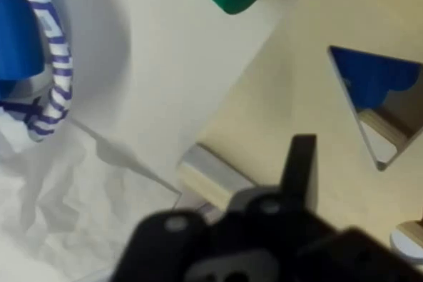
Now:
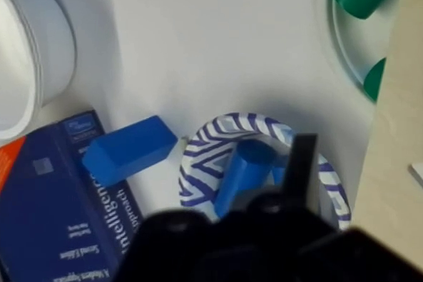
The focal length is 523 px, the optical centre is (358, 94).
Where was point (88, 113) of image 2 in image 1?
out of view
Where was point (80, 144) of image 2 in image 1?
out of view
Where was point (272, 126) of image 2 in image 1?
out of view
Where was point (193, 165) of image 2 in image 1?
out of view
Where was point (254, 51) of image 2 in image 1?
out of view
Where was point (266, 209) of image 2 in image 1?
on the gripper
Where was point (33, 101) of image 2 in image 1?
out of view
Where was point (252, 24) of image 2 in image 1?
out of view
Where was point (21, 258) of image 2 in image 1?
out of view
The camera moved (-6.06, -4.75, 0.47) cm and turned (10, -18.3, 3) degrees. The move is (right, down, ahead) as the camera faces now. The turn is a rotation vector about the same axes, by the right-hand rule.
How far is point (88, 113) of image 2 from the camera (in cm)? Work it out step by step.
Match in image 1: out of view, so can't triangulate
Depth: about 47.1 cm
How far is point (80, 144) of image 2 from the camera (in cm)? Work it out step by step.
Match in image 1: out of view, so can't triangulate
Depth: about 46.0 cm
